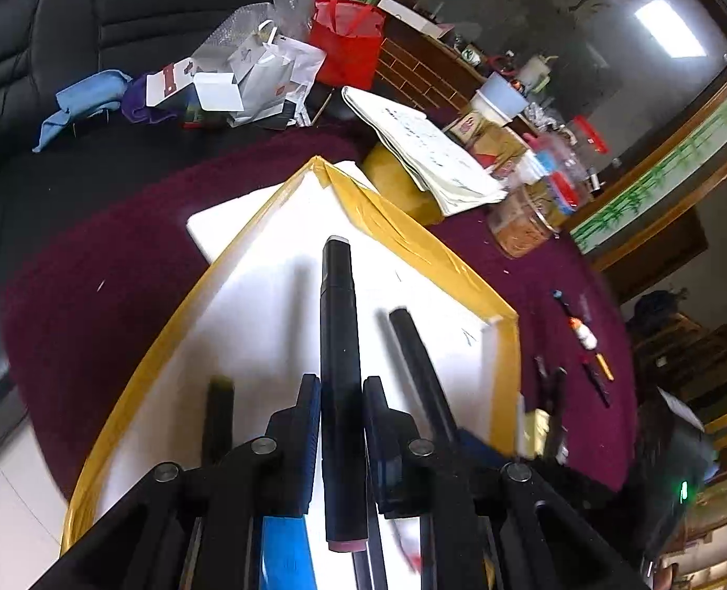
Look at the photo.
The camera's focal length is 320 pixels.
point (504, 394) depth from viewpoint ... 24.2 cm
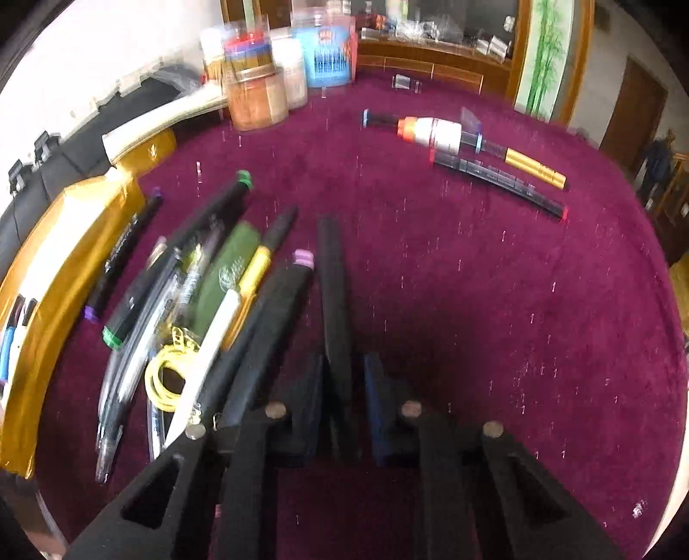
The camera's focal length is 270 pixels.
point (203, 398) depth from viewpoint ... 10.4 cm
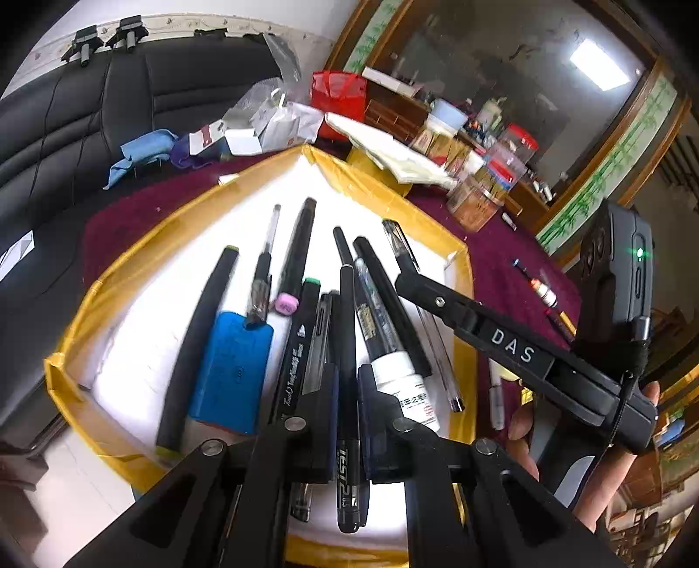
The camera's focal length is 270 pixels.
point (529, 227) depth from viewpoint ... 111.5 cm
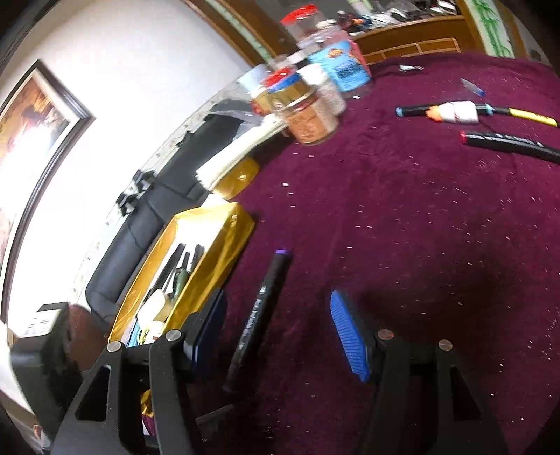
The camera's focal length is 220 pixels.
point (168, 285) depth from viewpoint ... 33.8 cm
